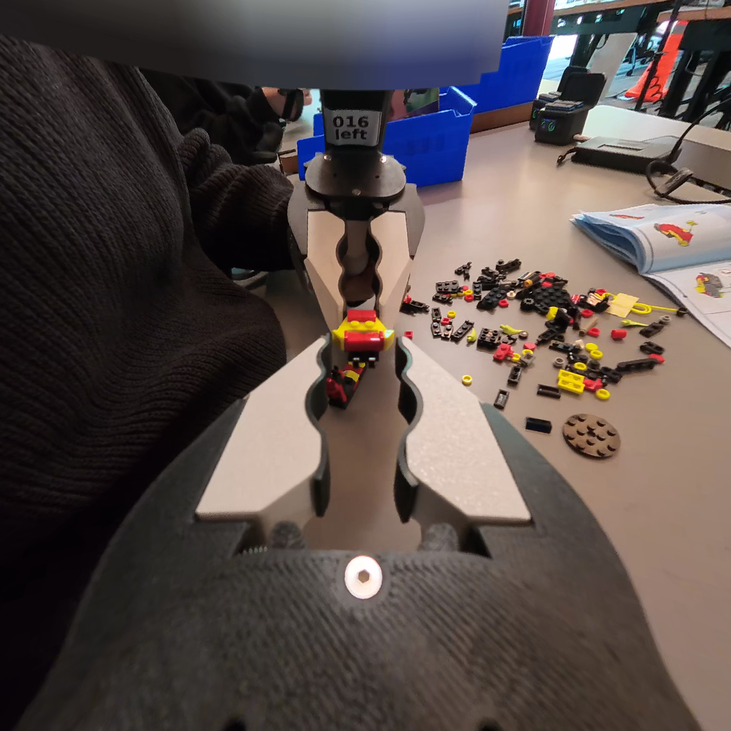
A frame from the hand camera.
### Which lies at a shorter distance from the camera: the open instruction booklet at pixel x=652, y=237 or the round black plate at pixel x=591, y=435?
round black plate

### Depth of the spot at x=643, y=440 from the viewer in millimeters? Leave out the unit.
200

### If you measured straight from the open instruction booklet at pixel x=652, y=237 to the round black plate at pixel x=591, y=435 with a ruler, what would you get in millimeters? Leave out the unit.
231

### How far back from the lens is the spot at x=633, y=254 in millimeters? Leave out the unit.
313

### Camera-to-spot at x=406, y=324 range in millimeters? Leave out the unit.
312

### what is distance between the spot at x=655, y=299 and the spot at x=14, y=626
In millimeters, please. Leave out the unit.
482

### Which is the closer of the two, the spot at x=14, y=626 or the spot at x=655, y=299?
spot at x=14, y=626

### How much further away from here is the spot at x=546, y=334 than the spot at x=655, y=633 in millimeters? Leave out the unit.
125

